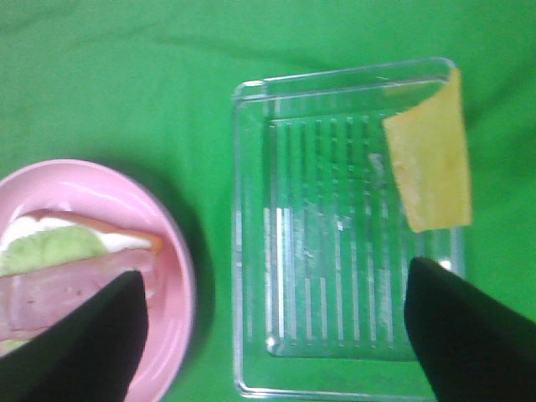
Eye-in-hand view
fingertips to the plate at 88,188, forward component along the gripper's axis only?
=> Still 21.3 centimeters.
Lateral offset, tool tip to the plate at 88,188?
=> 13.9 centimeters to the left, roughly.
